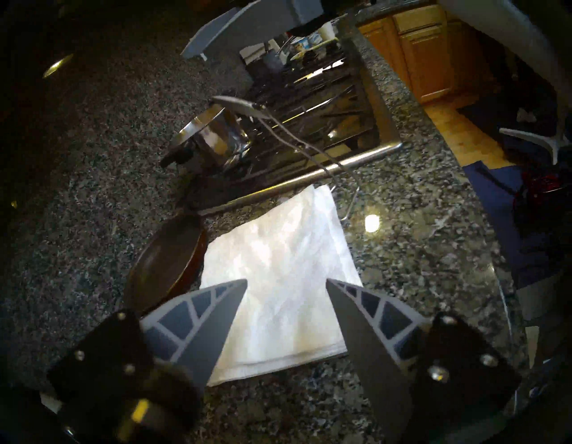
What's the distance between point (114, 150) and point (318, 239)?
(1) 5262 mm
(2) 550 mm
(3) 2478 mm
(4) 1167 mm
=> 2
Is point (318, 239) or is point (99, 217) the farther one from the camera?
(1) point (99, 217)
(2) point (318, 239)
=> 1
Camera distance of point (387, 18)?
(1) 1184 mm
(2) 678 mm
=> 1
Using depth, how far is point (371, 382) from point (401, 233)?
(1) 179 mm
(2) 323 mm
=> 1
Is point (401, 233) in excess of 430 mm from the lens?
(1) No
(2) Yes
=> 1
